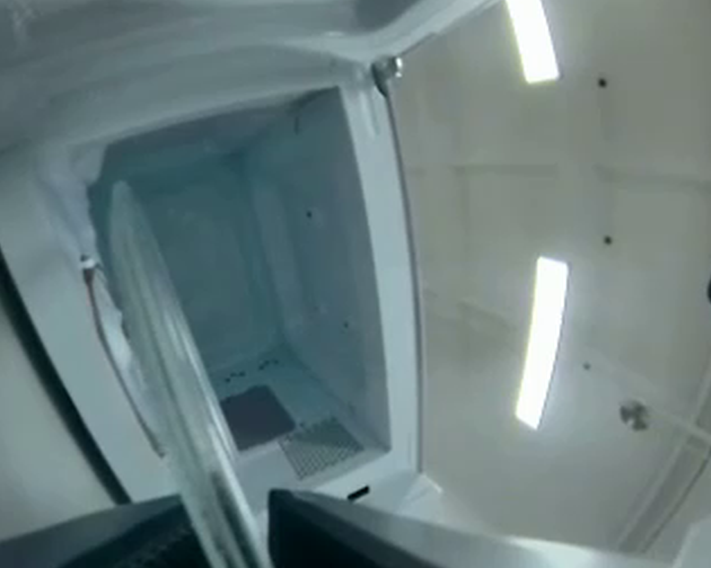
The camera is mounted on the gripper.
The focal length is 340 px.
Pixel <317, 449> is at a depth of 28 centimetres.
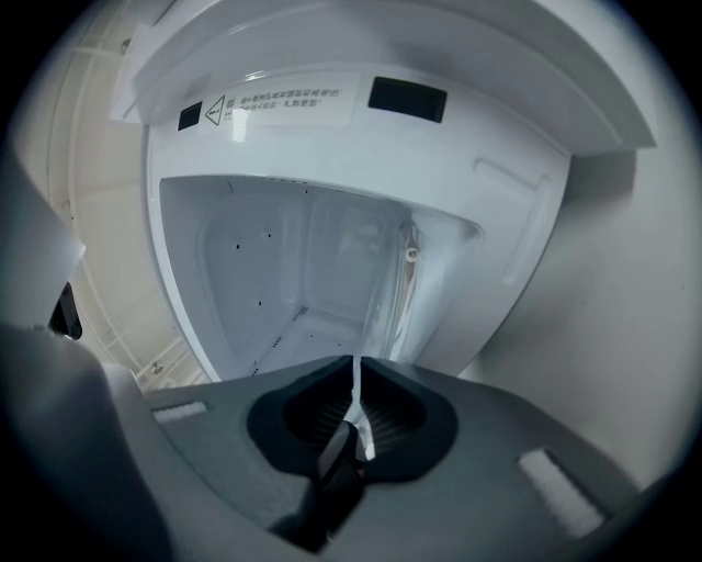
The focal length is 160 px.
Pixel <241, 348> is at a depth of 20 centimetres.
